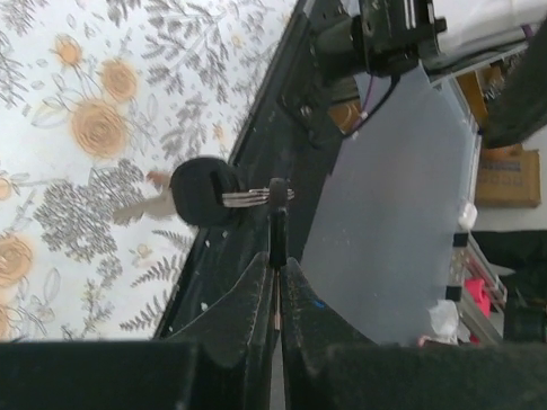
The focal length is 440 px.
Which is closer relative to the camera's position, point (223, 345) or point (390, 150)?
point (223, 345)

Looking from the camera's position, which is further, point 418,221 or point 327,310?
point 418,221

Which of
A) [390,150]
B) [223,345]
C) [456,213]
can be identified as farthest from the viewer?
[456,213]

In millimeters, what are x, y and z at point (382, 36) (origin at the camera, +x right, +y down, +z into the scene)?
(103, -159, 416)

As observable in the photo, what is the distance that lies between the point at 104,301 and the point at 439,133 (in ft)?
2.215

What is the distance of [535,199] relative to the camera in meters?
2.404

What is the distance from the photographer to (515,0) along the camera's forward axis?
372 millimetres

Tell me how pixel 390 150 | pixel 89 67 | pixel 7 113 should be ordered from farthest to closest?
pixel 390 150 → pixel 89 67 → pixel 7 113

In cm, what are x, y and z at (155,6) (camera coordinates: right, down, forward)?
(-9.5, -16.0, 35.8)

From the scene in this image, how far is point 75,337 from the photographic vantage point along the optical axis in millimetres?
285

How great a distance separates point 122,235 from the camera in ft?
1.042

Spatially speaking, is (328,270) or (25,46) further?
(328,270)

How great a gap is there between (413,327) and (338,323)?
0.618m

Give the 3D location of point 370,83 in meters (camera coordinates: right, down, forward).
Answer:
(0.135, -0.168, 0.613)

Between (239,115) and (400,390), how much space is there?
401 mm

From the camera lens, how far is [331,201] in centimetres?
52.0

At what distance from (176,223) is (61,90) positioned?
0.410ft

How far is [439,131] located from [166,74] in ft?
1.923

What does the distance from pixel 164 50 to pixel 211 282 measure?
19.5 centimetres

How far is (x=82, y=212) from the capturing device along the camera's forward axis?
0.977 ft

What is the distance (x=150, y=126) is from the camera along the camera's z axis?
344 mm

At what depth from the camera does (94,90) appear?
31.2 centimetres

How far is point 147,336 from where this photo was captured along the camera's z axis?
32.4 centimetres
